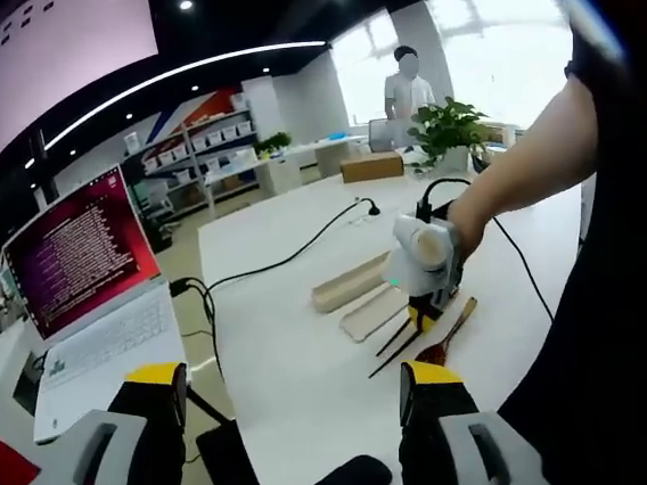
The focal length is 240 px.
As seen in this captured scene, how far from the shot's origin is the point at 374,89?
10.914ft

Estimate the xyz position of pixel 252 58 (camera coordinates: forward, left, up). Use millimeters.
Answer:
(3806, 1376, 3911)

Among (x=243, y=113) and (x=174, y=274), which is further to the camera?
(x=243, y=113)

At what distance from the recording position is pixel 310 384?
0.289 m

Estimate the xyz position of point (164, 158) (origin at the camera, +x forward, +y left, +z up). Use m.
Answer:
(4.379, 3.564, 1.981)

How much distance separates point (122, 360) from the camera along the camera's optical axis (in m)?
0.210

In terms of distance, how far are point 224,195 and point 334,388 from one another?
5157 mm

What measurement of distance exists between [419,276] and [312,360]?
212 millimetres

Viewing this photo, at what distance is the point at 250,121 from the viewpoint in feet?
16.143

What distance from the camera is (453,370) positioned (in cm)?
25.5

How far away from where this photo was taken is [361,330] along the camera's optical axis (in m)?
0.358

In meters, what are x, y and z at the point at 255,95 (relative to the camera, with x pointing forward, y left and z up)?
(4.795, 1.524, 3.546)

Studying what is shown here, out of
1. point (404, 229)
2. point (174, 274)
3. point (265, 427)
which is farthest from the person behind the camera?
point (174, 274)

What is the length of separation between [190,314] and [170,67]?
403.5cm

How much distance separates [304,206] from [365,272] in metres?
0.534

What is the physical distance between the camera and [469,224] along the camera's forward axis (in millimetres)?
224

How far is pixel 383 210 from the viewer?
0.752 m

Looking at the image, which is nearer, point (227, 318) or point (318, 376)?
point (318, 376)

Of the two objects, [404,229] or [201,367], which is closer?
[404,229]

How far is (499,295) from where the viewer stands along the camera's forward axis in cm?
34.0

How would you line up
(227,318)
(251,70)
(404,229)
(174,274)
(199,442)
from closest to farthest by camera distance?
1. (404,229)
2. (227,318)
3. (199,442)
4. (174,274)
5. (251,70)

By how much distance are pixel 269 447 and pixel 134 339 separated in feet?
0.784

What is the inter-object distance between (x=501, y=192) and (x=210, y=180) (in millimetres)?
3379
